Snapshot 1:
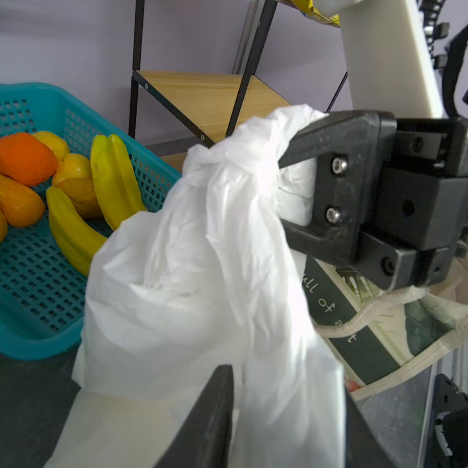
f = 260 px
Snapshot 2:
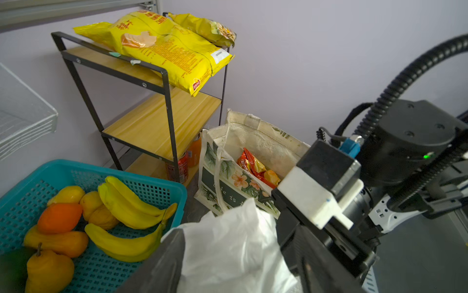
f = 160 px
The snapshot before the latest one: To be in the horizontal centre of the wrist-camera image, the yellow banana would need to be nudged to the right.
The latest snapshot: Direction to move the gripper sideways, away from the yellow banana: right.
